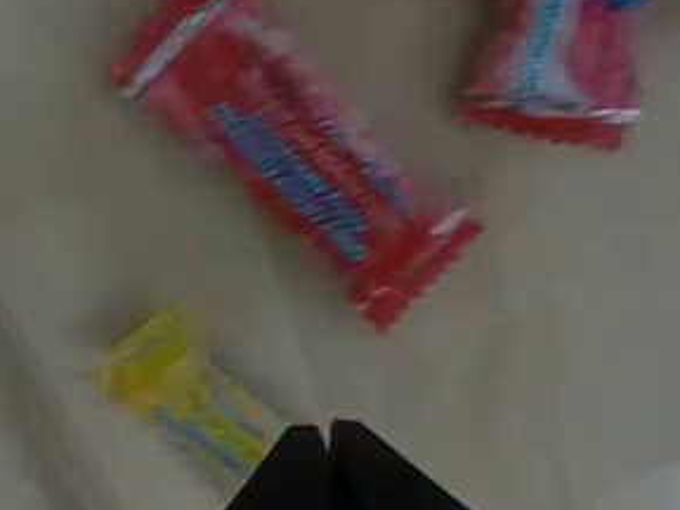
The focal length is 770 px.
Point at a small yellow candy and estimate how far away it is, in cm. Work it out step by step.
Position in the image: (187, 395)
Edges: (160, 431), (221, 369)
Apparent span = √((221 − 160)² + (431 − 369)²) = 87 px
Real span ≈ 1.7 cm
Distance = focal length × real span ÷ apparent span = 770 × 1.7 ÷ 87 = 15.0 cm
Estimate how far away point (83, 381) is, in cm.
13.6
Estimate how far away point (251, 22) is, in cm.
11.2
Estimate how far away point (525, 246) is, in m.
0.134
